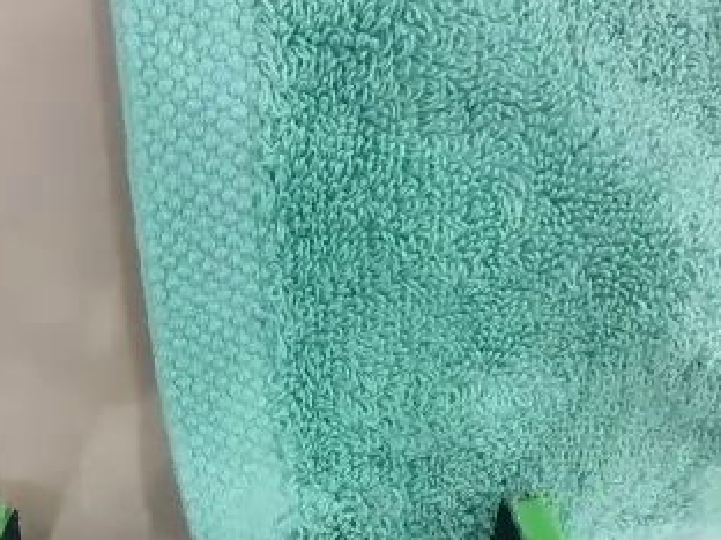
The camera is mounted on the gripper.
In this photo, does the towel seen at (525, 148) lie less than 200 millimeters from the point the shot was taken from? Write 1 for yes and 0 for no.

1

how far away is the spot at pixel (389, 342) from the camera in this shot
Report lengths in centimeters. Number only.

13

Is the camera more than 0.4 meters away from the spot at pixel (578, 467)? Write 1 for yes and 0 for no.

0

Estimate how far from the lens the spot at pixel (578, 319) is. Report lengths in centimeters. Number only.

14

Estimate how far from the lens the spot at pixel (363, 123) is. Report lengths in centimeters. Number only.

12

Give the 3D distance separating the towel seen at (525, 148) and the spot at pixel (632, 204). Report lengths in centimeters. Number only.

2

